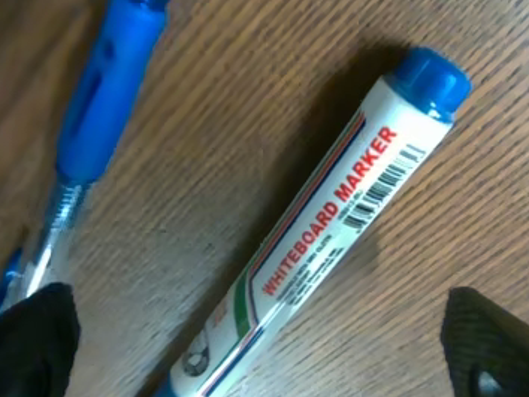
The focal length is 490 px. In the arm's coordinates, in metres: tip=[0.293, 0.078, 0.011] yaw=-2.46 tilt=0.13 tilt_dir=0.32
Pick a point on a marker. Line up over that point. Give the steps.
Marker: pixel (326, 229)
Spot straight below the gripper: (265, 281)
Error right in the picture ≈ 0.012 m
Error up in the picture ≈ 0.013 m
Picture right, in the arm's axes = (cos(yaw), sin(yaw)) = (cos(-2.46), sin(-2.46)) = (-0.777, -0.630)
Picture up, in the arm's axes = (-sin(yaw), cos(yaw)) = (0.630, -0.777)
Move = error right × picture right + error up × picture up = 0.012 × (-0.777, -0.630) + 0.013 × (0.630, -0.777) = (-0.001, -0.018) m
New position = tip + move = (0.293, 0.078) + (-0.001, -0.018) = (0.292, 0.060) m
Distance to move = √((-0.001)² + (-0.018)²) = 0.018 m
Already lined up (within 0.02 m)? 0.018 < 0.02, so yes
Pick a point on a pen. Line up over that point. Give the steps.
Pen: pixel (103, 103)
Spot straight below the gripper: (265, 281)
Error right in the picture ≈ -0.032 m
Error up in the picture ≈ 0.036 m
Picture right, in the arm's axes = (cos(yaw), sin(yaw)) = (cos(-2.46), sin(-2.46)) = (-0.777, -0.630)
Picture up, in the arm's axes = (-sin(yaw), cos(yaw)) = (0.630, -0.777)
Move = error right × picture right + error up × picture up = -0.032 × (-0.777, -0.630) + 0.036 × (0.630, -0.777) = (0.048, -0.008) m
New position = tip + move = (0.293, 0.078) + (0.048, -0.008) = (0.341, 0.070) m
Distance to move = √(0.048² + (-0.008)²) = 0.049 m
Already lined up (within 0.02 m)? 0.049 ≥ 0.02, so no
